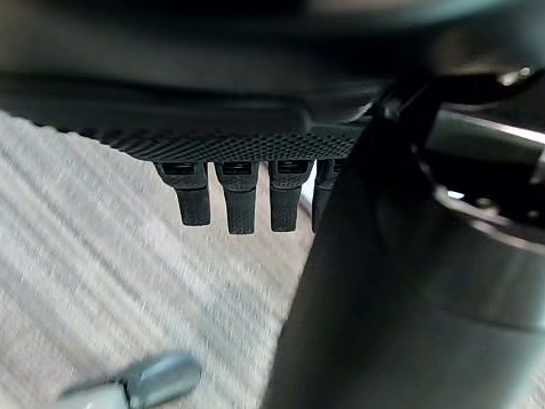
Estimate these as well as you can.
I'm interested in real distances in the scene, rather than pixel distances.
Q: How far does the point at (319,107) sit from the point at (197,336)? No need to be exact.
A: Around 60 cm.
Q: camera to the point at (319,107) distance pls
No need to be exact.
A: Around 6 cm.
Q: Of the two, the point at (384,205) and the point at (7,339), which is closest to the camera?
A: The point at (384,205).
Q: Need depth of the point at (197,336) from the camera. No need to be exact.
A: Around 59 cm.
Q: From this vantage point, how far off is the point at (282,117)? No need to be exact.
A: Around 7 cm.
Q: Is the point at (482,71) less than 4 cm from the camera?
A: No.
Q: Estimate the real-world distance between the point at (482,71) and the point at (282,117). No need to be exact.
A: Around 3 cm.
